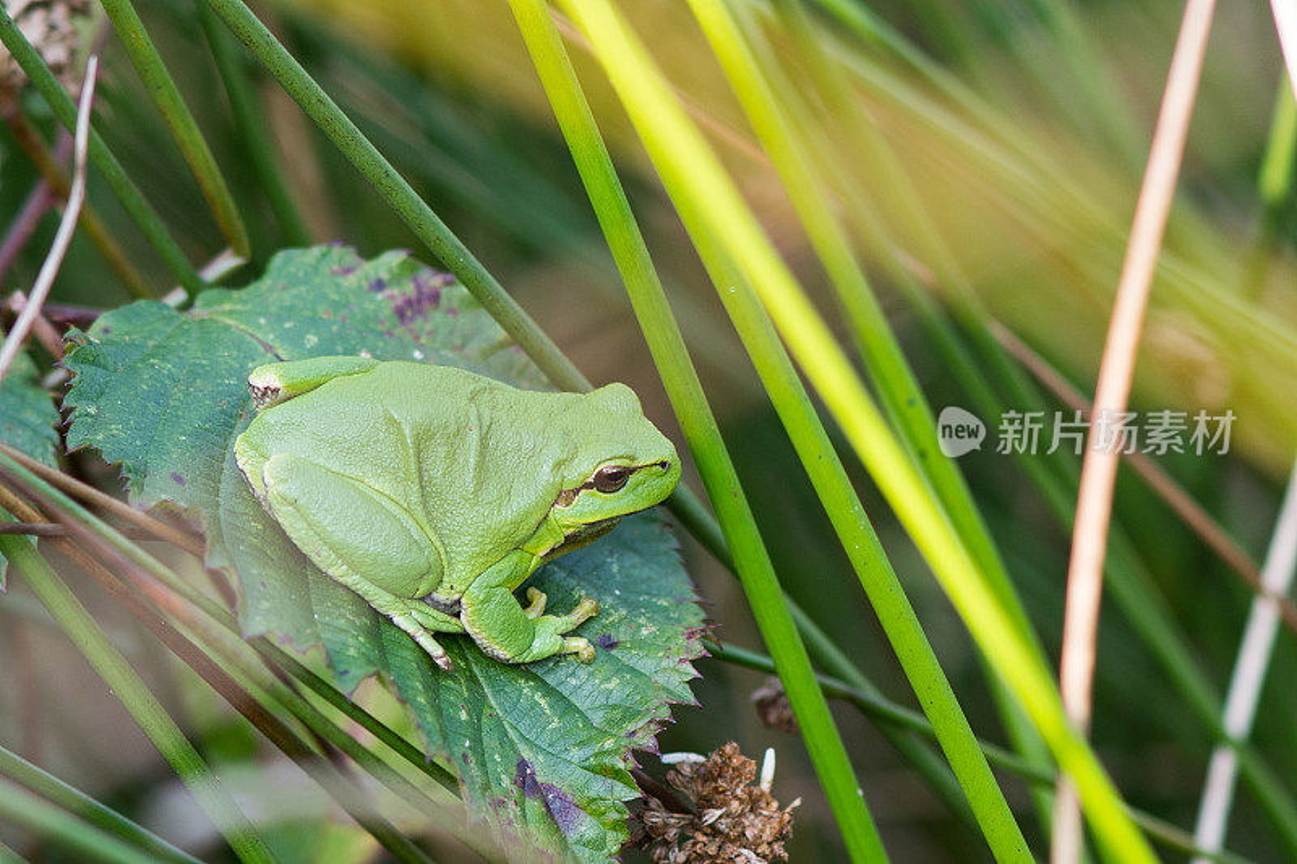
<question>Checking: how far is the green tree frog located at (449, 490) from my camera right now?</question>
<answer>12.5 cm</answer>
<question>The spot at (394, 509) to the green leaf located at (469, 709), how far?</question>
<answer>2.0 cm</answer>
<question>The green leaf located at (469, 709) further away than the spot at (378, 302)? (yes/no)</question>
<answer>No</answer>
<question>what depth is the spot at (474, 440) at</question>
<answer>12.4 cm</answer>
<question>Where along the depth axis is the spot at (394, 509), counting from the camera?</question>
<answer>12.3 cm</answer>
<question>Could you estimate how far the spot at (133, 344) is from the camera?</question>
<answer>12.4 cm</answer>
